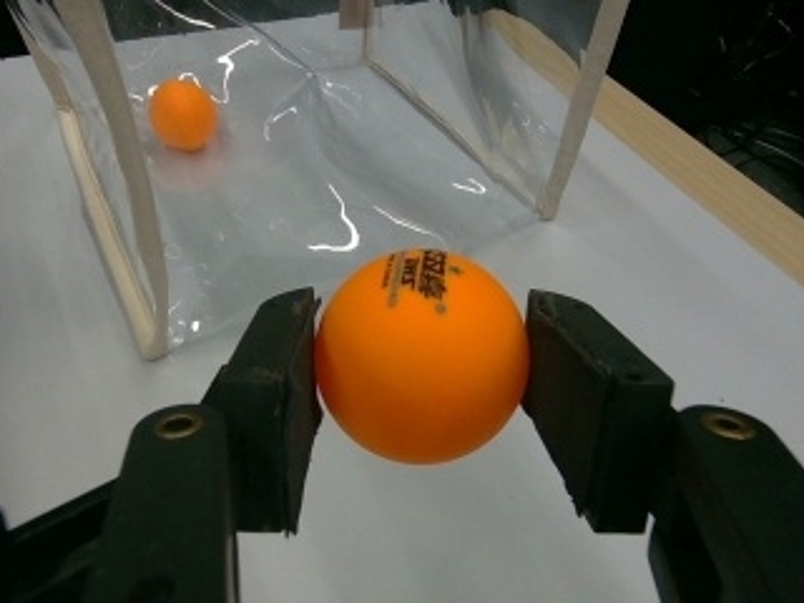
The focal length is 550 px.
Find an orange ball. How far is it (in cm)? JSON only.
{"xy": [182, 109], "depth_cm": 31.5}
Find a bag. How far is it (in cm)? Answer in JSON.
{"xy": [405, 106], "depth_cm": 39.1}
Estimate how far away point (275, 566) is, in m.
0.198
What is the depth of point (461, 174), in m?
0.349
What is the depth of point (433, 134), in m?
0.375
